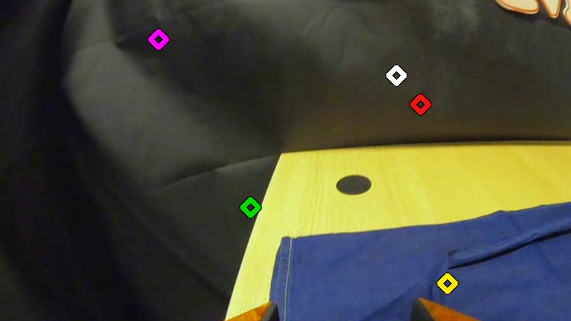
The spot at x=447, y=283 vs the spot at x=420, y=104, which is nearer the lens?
spot at x=447, y=283

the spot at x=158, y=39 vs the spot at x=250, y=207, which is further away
spot at x=250, y=207

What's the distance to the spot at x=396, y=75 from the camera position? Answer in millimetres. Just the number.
432

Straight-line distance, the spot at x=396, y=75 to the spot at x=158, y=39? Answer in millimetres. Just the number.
434

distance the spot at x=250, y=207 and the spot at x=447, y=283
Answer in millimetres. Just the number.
509

